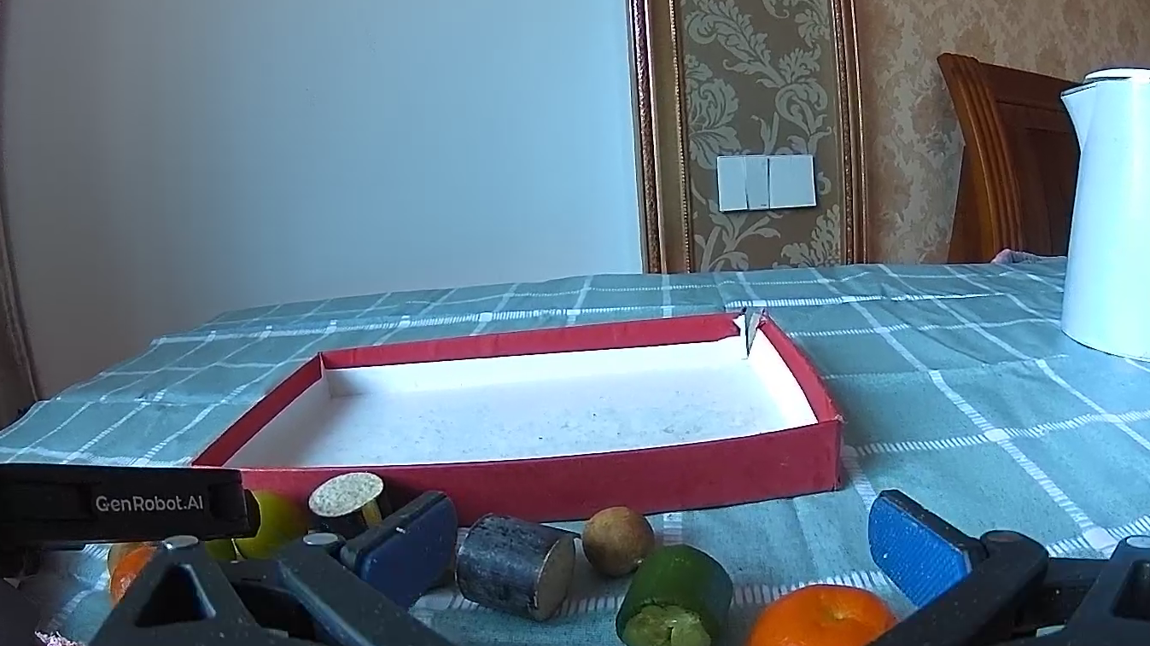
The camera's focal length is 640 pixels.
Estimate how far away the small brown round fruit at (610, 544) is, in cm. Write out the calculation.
Actual span ≈ 2.7 cm
Edges: (592, 564), (641, 514)
Apparent span = √((641 − 592)² + (564 − 514)²) = 70 px
Distance = focal length × actual span / apparent span = 640 × 2.7 / 70 = 24.7 cm
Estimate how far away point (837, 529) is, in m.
0.255
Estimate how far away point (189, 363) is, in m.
0.536
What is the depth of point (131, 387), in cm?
46.7
